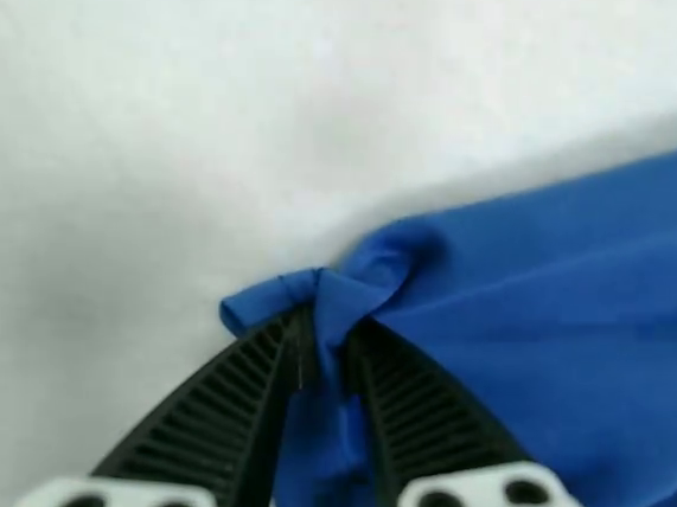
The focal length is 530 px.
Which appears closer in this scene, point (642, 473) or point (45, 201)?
point (45, 201)

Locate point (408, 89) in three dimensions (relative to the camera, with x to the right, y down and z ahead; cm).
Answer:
(1.4, -3.2, 10.4)

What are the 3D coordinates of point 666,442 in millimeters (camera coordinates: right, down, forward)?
(86, 49, 139)

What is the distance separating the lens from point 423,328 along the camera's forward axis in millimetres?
127

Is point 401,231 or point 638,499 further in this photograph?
point 638,499

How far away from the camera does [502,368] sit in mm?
134

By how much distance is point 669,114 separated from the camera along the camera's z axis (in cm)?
10.7

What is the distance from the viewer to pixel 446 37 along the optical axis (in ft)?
0.328

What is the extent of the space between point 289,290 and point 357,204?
2.6 centimetres

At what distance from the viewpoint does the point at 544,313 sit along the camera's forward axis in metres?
0.127

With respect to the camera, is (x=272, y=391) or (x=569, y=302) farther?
(x=569, y=302)

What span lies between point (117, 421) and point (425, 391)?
8.4 cm

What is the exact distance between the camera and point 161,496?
0.242 feet

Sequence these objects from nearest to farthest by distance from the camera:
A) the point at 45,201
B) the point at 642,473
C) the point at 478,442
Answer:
1. the point at 478,442
2. the point at 45,201
3. the point at 642,473

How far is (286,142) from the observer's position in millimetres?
108

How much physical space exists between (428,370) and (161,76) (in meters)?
0.076

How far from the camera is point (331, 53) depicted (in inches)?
3.97

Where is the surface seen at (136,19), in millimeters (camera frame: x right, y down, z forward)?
(-36, -42, 97)

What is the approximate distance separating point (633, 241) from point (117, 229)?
113 mm

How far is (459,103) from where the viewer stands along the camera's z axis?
105 millimetres

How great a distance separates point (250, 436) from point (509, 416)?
7.8 centimetres

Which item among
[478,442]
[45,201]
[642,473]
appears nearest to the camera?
[478,442]
